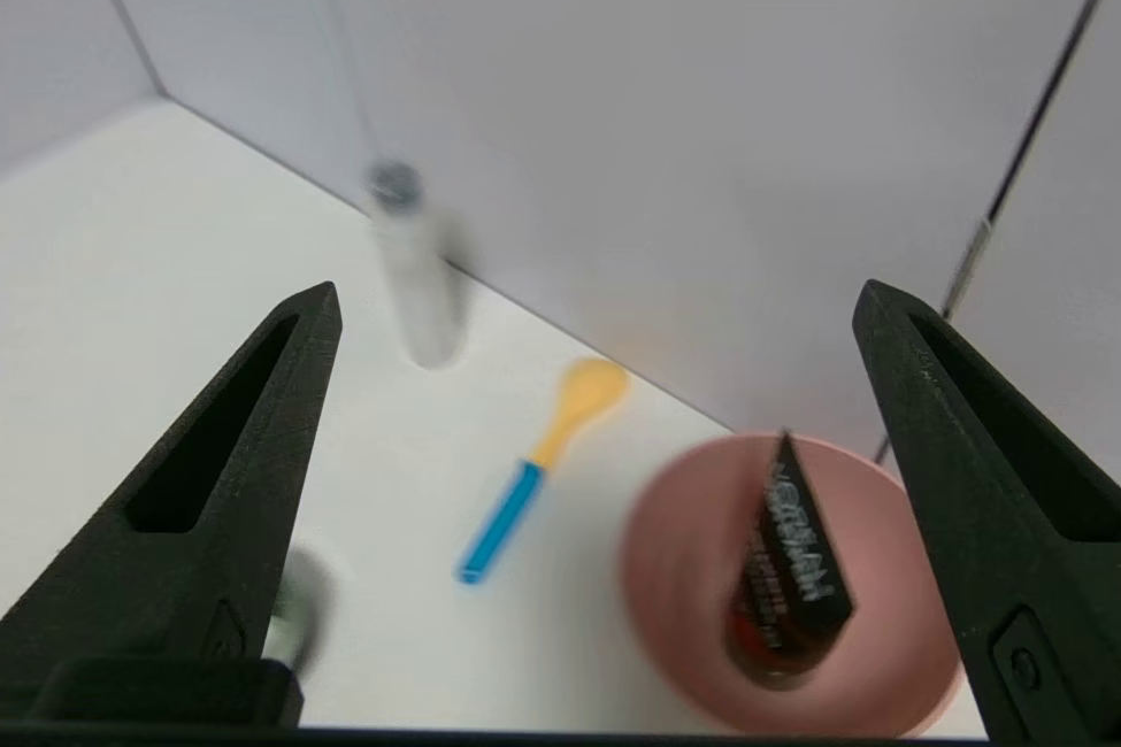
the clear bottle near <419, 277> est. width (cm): 3.7
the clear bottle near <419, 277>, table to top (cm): 15.3
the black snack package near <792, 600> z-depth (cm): 29.6
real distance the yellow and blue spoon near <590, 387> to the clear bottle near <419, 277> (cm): 13.7
